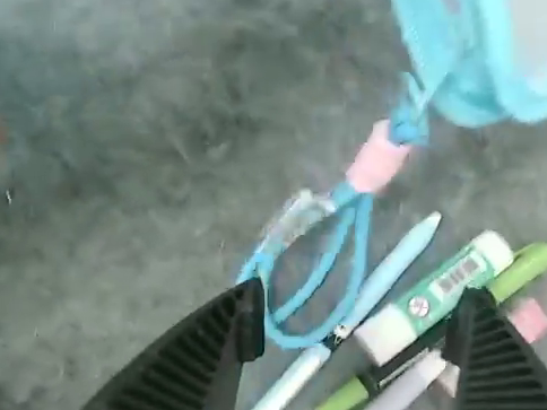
<question>At what distance from the camera does the point at x=333, y=94 appear?
1: 30.8 in
2: 56.2 in
3: 9.3 in
4: 16.9 in</question>
<answer>3</answer>
<question>depth from camera for the stationery at x=385, y=337
1: 36.2 in
2: 4.2 in
3: 17.7 in
4: 8.7 in</question>
<answer>4</answer>
<question>The glue stick at x=433, y=295 closer than 14 in to the lens?
1: Yes
2: No</question>
<answer>1</answer>
<question>Roughly how much farther back than the point at x=182, y=352 is the point at x=18, y=142?
1: 20.8 in
2: 4.6 in
3: 9.8 in
4: 44.3 in</question>
<answer>2</answer>
<question>Checking: how far is the glue stick at x=433, y=295 from the stationery at x=385, y=337?
1: 0.5 in
2: 1.1 in</question>
<answer>2</answer>
<question>The point at x=521, y=385 is it farther from camera than the point at x=445, y=256?
1: No
2: Yes</question>
<answer>1</answer>
<question>Estimate the distance between the camera and the point at x=104, y=103.
1: 4.7 in
2: 8.8 in</question>
<answer>2</answer>
